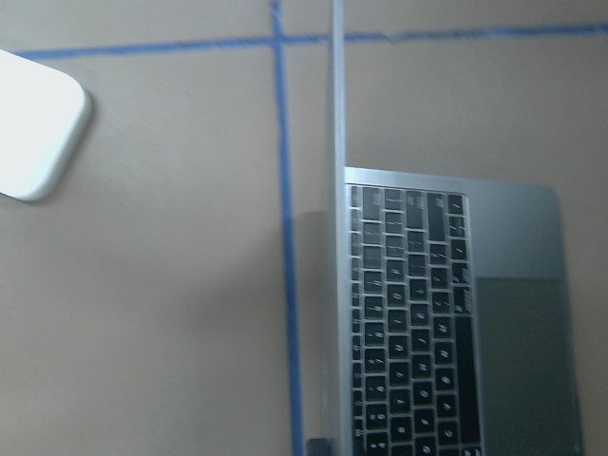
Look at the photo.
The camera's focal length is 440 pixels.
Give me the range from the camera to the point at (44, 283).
Approx. 381 mm
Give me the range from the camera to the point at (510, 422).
Approx. 326 mm
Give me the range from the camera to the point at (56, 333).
Approx. 372 mm
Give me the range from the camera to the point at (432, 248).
Approx. 361 mm
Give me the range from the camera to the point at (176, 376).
Approx. 364 mm
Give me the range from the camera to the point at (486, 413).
Approx. 325 mm
